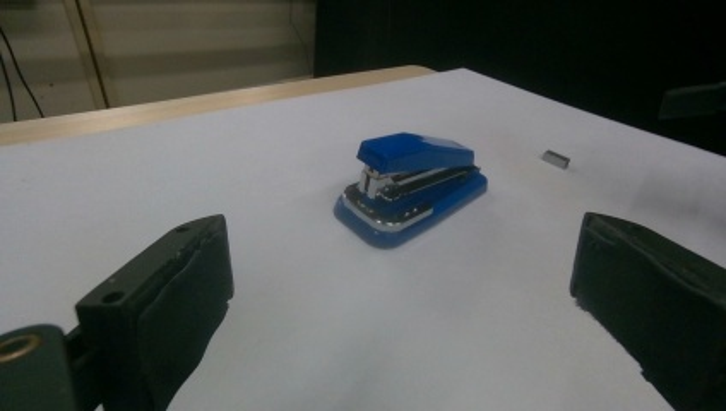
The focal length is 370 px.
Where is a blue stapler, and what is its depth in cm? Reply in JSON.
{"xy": [422, 178], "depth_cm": 27.0}
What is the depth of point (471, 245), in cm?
25.7
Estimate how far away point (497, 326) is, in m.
0.203
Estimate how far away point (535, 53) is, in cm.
88.6
